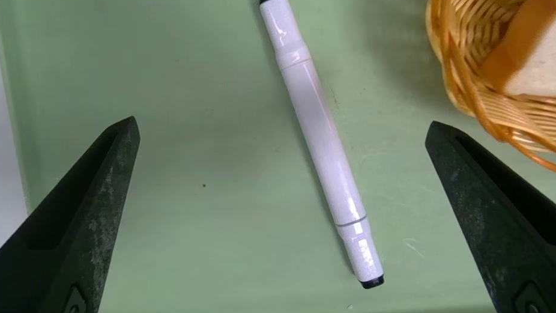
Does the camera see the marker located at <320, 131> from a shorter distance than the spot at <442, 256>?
Yes.
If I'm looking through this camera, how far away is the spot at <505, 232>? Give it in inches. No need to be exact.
3 inches.
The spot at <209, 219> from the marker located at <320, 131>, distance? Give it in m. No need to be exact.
0.07 metres.
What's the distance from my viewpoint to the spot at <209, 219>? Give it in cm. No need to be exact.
20 centimetres.
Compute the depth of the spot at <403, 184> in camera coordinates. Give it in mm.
204 millimetres.
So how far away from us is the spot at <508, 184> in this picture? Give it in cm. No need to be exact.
9 centimetres.
